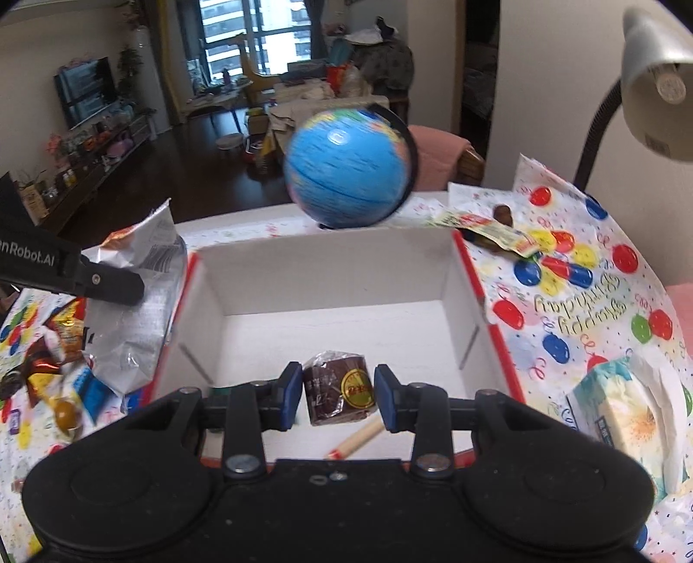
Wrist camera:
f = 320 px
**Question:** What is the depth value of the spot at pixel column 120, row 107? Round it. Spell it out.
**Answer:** Two hundred eighty-nine centimetres.

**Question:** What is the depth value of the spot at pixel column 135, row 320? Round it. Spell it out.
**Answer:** Sixteen centimetres.

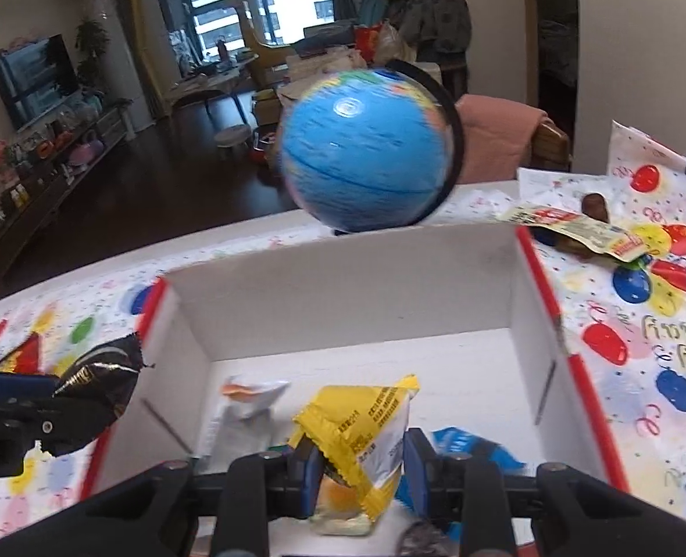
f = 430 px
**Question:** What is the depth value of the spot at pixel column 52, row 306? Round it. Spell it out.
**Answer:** Fifty-four centimetres.

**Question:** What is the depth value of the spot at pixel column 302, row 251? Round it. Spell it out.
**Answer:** Thirty-two centimetres.

